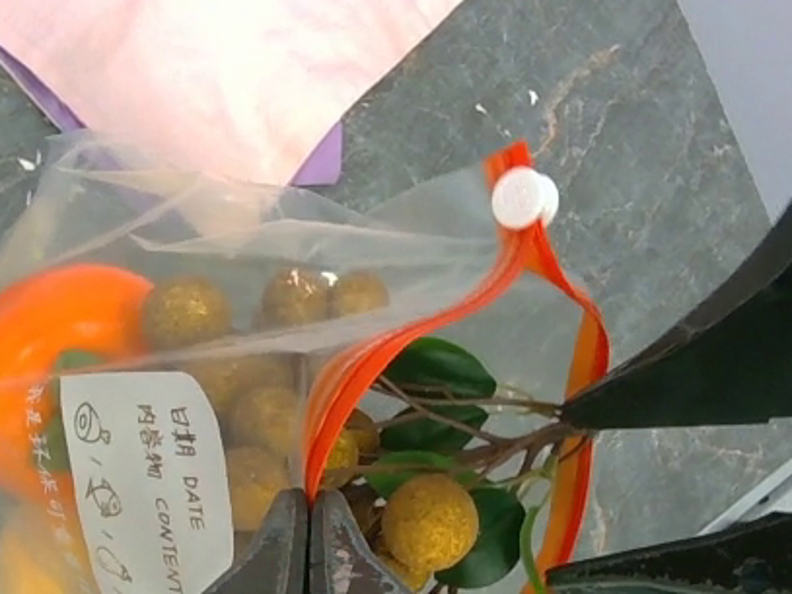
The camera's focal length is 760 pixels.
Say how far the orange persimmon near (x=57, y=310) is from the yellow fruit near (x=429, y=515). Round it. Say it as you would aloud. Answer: Thirteen centimetres
